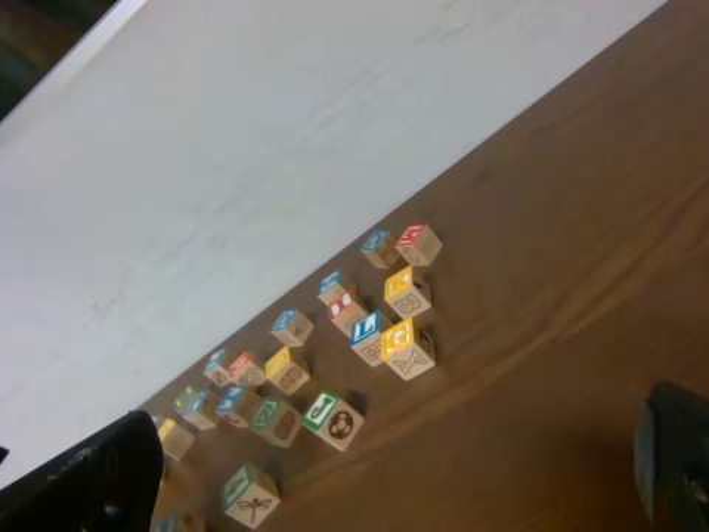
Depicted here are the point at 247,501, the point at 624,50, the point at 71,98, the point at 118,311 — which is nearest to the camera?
the point at 247,501

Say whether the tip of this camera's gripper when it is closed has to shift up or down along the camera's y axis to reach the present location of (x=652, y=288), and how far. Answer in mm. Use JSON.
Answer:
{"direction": "up", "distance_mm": 21}

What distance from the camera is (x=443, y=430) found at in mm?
309

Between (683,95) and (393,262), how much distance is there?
0.30 m

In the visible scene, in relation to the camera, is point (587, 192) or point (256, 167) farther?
point (256, 167)

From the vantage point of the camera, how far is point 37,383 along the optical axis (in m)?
0.73

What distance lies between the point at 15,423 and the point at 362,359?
639 millimetres

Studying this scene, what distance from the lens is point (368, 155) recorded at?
1.909 feet

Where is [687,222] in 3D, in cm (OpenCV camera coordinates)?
(21.3, -2.8, 29.0)

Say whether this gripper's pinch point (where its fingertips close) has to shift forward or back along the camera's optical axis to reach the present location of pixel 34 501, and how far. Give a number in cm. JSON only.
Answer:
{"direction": "back", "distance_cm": 2.7}

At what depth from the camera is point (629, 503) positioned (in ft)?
0.68

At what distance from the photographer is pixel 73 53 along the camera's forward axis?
52.2cm

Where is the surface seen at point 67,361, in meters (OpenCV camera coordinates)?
(-0.410, 0.137, 0.710)

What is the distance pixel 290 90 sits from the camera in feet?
1.78

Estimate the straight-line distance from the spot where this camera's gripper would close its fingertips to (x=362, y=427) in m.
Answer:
0.28

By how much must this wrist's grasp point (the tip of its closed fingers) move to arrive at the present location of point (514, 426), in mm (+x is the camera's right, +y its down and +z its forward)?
(88, 60, 180)

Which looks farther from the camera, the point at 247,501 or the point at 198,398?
the point at 198,398

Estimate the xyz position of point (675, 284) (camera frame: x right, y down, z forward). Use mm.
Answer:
(188, 11, 266)

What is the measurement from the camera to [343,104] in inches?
21.69

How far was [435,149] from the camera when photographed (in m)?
0.58

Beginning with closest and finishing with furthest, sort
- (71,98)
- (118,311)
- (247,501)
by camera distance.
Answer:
1. (247,501)
2. (71,98)
3. (118,311)

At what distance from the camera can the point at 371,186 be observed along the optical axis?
0.60 metres

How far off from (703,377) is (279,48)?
0.49m

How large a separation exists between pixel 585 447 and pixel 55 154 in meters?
0.61

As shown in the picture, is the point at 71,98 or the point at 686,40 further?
the point at 71,98

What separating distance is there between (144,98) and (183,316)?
291 millimetres

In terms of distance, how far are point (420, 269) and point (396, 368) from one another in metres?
0.13
